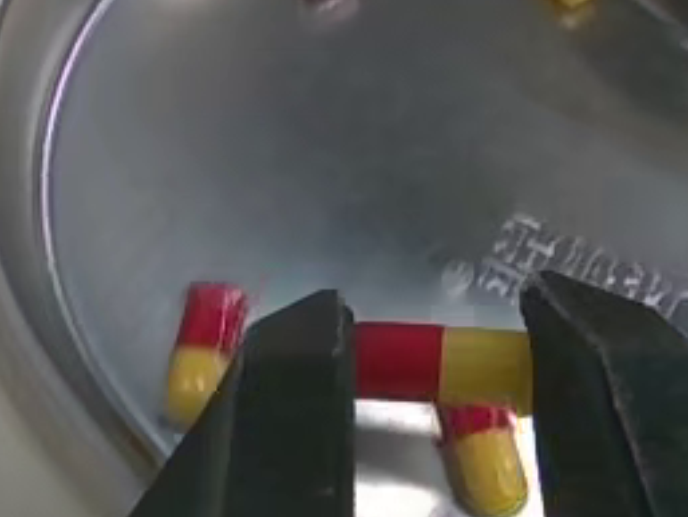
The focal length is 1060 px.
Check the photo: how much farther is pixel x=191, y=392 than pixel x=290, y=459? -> Close to 0.055 meters.
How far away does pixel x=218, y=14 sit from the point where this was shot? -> It's roughly 0.150 meters from the lens.
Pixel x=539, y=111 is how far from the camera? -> Depth: 0.148 meters.
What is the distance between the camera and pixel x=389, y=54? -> 0.151 meters.
